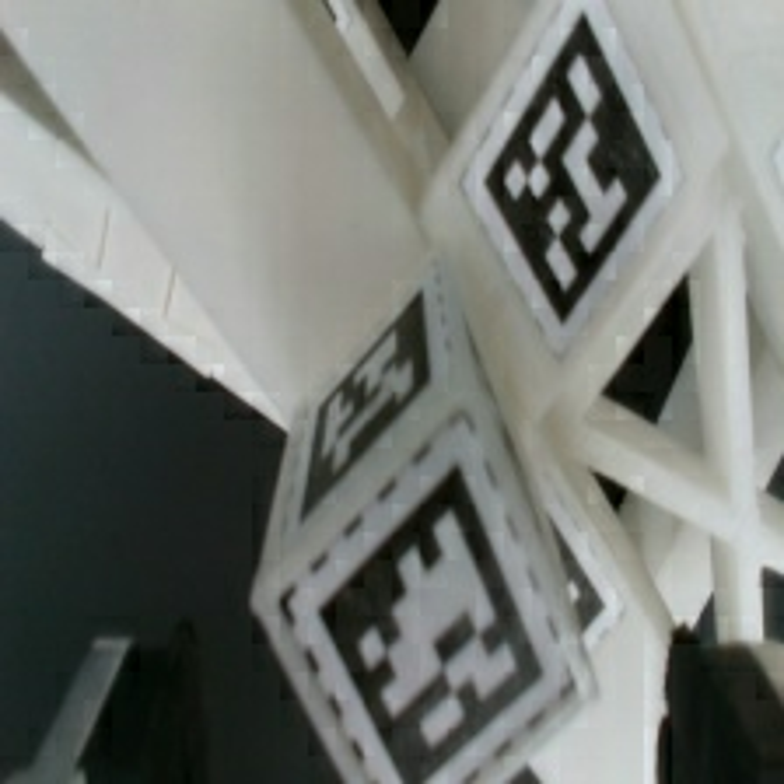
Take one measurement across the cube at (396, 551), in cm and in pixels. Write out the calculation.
Real size ≈ 3.4 cm
Endpoints: (258, 606), (535, 497)
Size in the image = √((535 - 258)² + (606 - 497)²) = 298 px
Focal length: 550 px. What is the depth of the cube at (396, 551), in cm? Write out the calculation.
Distance from the camera = focal length × real size / size in the image = 550 × 3.4 / 298 = 6.3 cm
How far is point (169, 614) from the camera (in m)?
0.224
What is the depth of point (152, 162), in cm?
8.6
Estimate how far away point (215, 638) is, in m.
0.227
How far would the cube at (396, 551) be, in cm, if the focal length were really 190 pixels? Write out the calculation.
Distance from the camera = focal length × real size / size in the image = 190 × 3.4 / 298 = 2.2 cm
